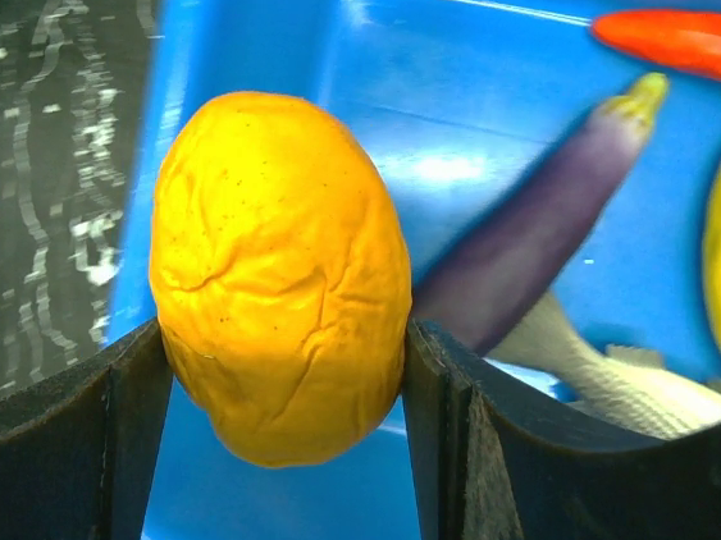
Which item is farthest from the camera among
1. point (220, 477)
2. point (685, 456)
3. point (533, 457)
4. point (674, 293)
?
point (674, 293)

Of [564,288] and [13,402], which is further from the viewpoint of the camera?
[564,288]

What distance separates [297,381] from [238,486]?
159 millimetres

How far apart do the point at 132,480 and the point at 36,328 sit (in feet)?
0.894

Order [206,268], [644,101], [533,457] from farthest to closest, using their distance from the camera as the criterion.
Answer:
[644,101]
[206,268]
[533,457]

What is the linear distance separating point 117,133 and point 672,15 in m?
0.296

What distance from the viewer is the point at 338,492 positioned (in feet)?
0.870

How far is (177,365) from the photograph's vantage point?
0.395ft

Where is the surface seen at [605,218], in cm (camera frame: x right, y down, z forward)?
(12.7, -2.7, 29.8)

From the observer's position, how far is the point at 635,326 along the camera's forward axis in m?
0.301

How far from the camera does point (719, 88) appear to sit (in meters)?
0.288

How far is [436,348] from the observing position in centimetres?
12.0

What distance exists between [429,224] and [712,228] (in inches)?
5.35

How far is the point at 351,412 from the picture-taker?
12.4cm

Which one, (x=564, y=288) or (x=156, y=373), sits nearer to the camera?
(x=156, y=373)

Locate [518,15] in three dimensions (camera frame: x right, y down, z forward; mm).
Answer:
(81, -131, 291)

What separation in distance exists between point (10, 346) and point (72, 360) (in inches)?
1.68

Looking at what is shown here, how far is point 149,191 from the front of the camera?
19.0 cm

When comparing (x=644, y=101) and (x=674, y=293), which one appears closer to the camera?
(x=644, y=101)

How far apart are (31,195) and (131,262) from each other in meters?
0.180

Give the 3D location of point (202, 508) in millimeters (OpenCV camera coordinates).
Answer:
(-67, 101, 230)

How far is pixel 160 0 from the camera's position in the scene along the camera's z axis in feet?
1.004

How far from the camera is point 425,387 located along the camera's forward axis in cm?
11.9
